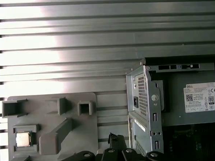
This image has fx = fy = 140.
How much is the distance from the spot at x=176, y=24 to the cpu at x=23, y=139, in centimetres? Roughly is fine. Around 48 centimetres.
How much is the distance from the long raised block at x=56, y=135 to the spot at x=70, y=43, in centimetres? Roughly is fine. Around 23 centimetres.
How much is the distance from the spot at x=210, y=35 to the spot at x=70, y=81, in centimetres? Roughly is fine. Around 39 centimetres.
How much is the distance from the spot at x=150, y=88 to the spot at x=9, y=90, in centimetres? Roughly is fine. Around 35 centimetres.
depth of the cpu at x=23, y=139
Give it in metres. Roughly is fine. 0.33 metres, roughly.
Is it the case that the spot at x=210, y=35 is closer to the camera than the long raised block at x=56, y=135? Nope
